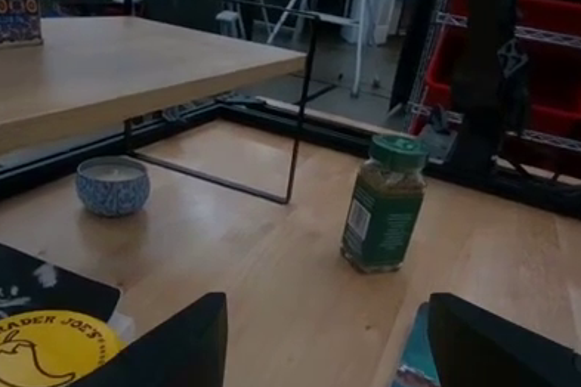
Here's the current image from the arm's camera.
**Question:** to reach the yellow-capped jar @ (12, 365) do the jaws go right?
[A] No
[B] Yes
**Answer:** [A]

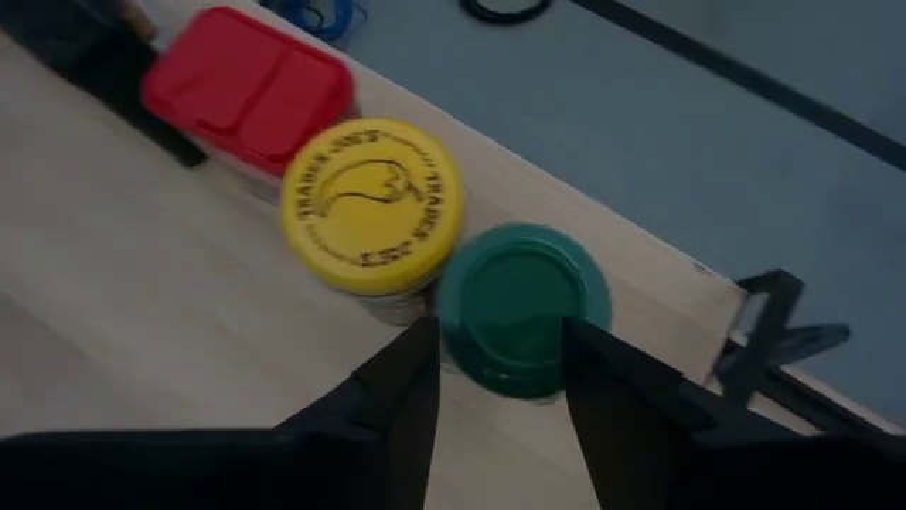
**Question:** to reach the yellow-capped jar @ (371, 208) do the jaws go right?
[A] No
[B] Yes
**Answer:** [A]

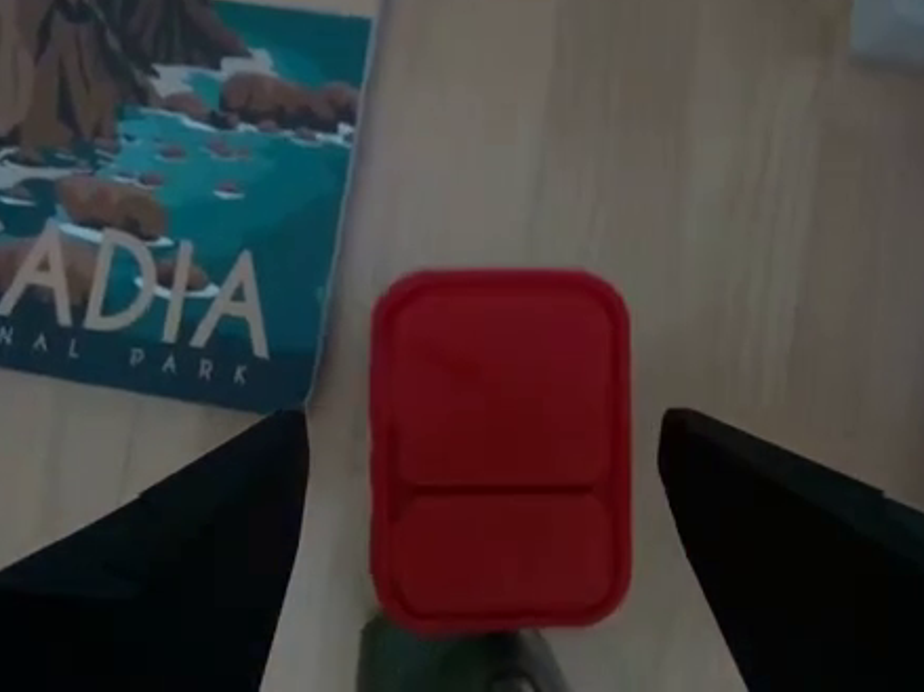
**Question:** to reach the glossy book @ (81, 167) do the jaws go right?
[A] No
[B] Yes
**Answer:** [A]

